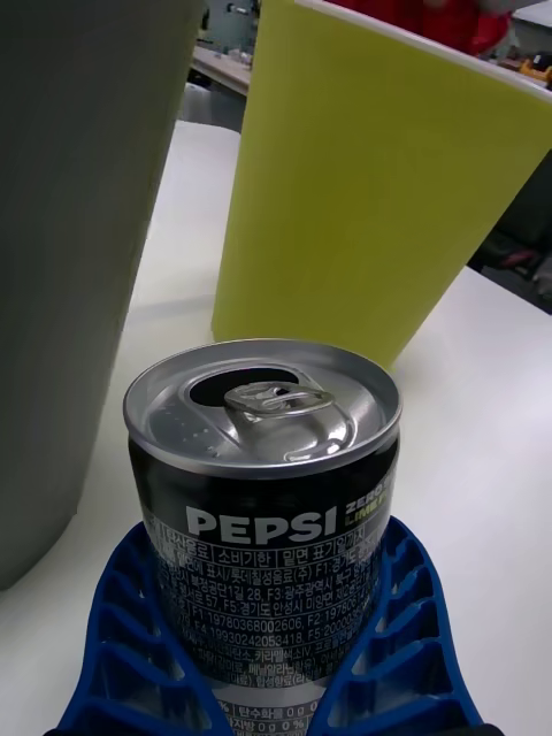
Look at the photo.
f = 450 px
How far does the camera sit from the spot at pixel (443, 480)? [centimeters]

32.6 cm

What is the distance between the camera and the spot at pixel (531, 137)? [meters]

0.226 m

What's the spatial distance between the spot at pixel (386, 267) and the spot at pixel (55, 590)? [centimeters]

23.7 cm

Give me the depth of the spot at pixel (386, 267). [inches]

10.6 in

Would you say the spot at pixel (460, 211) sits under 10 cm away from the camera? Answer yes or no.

No

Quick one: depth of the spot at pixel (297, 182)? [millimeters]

251 mm

